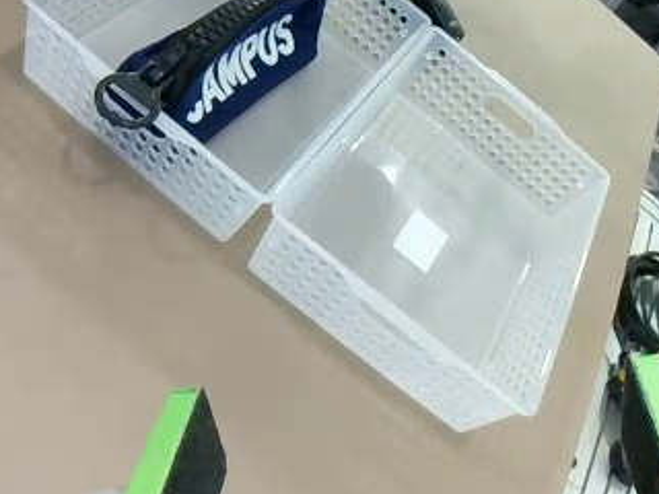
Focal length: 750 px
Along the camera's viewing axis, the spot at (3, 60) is 19.5 in out.
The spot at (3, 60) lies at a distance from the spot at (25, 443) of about 10.9 in.
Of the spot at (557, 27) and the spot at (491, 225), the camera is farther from the spot at (557, 27).
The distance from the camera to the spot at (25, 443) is 15.1 in.
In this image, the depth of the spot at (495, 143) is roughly 26.4 in.
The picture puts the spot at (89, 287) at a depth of 17.7 in.
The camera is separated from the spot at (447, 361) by 18.1 in.
